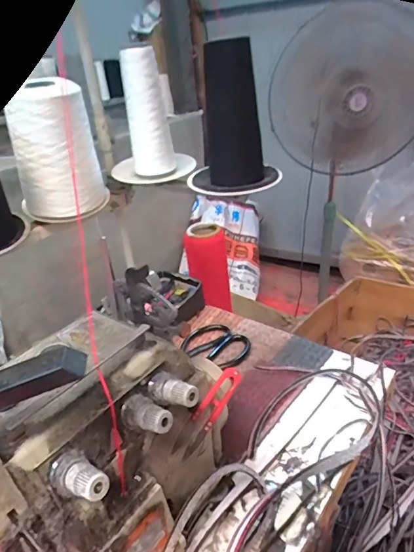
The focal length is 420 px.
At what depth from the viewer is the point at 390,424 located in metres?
0.884

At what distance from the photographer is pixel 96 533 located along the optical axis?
12.75 inches

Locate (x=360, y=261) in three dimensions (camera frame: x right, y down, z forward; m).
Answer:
(0.663, -0.061, 1.833)

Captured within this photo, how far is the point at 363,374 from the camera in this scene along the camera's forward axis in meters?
0.655

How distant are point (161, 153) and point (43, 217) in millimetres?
186

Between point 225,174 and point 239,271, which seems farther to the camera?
point 239,271

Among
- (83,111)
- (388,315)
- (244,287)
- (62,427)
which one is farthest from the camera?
(244,287)

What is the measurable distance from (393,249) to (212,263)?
1083 mm

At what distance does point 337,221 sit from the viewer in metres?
1.745

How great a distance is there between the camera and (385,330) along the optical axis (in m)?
1.147

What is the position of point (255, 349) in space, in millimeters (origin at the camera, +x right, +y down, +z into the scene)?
(78, 119, 687)

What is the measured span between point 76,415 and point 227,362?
1.197ft

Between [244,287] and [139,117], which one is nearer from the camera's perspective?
[139,117]

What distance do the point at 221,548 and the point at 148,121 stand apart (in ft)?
1.667

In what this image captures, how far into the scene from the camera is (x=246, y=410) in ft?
1.904

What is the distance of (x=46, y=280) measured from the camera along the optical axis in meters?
1.476

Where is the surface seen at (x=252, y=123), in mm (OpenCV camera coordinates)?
(57, -189, 528)

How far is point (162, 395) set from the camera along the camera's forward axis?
35.6cm

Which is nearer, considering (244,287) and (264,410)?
(264,410)

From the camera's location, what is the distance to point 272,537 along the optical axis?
0.427 meters

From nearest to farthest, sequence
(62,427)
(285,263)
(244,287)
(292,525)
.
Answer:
(62,427) → (292,525) → (244,287) → (285,263)

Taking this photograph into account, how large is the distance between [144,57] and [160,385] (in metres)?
0.401

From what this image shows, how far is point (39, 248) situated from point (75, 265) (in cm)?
12.9
